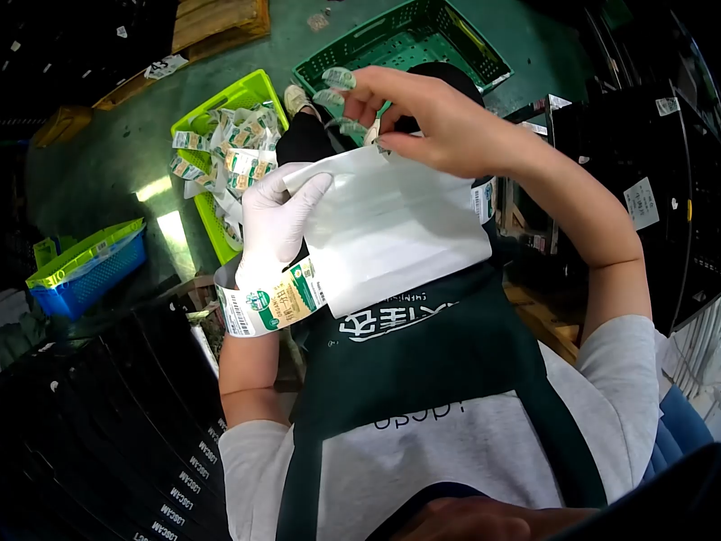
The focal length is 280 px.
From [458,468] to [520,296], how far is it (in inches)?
34.31

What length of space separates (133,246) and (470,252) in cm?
128.4

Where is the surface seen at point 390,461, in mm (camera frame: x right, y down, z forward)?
(27, 151, 181)

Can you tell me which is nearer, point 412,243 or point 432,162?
point 432,162

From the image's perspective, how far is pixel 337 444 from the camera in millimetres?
201

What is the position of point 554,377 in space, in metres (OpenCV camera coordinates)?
(0.169, 0.090, 0.181)

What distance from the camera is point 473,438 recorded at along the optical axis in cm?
17.2

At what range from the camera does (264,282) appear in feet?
0.855

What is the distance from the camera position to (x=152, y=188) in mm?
949

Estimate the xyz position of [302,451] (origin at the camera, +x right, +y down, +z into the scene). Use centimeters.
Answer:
(-5.0, 16.6, 21.1)

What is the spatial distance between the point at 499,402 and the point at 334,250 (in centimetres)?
22.3

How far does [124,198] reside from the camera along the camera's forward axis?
966 millimetres

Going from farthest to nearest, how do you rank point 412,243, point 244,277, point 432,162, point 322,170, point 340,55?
1. point 340,55
2. point 412,243
3. point 244,277
4. point 322,170
5. point 432,162

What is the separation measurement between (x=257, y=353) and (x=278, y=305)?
0.078 m

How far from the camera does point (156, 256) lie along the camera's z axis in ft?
3.419

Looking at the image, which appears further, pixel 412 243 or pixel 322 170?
pixel 412 243

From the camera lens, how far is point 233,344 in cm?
30.0

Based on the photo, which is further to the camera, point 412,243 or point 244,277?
point 412,243

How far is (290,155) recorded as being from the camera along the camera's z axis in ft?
1.731

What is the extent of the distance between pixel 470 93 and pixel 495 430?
0.399 metres

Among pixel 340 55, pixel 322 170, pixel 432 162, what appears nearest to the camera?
pixel 432 162

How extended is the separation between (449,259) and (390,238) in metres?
0.075

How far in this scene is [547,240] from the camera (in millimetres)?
586
